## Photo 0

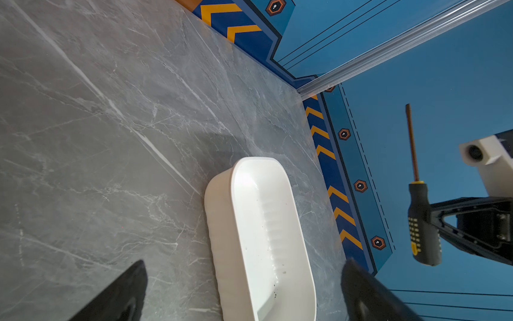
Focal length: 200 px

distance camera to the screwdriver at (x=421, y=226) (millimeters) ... 261
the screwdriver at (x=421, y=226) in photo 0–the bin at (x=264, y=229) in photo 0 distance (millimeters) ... 226
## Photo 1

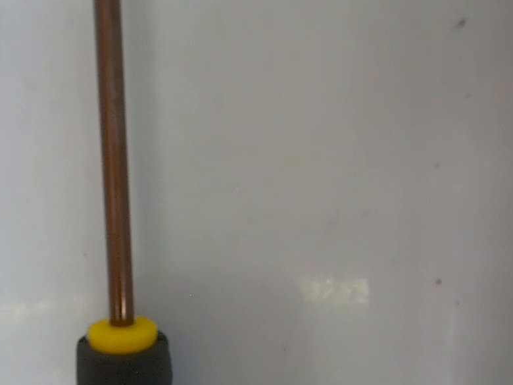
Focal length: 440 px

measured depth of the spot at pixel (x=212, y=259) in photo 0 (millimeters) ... 265
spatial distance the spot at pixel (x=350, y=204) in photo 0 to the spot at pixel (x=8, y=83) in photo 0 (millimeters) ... 894
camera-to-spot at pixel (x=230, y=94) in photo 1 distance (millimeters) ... 90
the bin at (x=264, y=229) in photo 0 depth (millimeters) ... 376
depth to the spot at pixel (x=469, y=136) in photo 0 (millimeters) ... 653
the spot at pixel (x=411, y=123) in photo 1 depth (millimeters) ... 95
